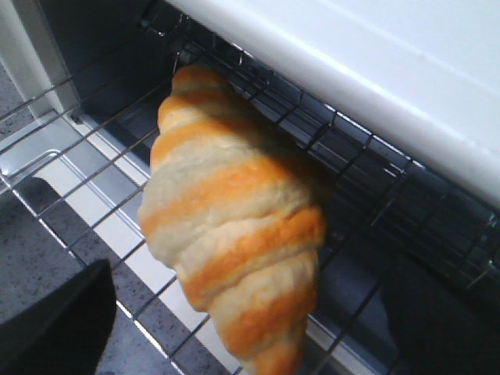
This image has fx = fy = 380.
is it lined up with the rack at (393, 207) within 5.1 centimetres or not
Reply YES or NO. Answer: NO
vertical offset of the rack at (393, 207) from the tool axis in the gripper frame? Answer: 3.3 centimetres down
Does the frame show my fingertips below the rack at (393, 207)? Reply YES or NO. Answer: YES
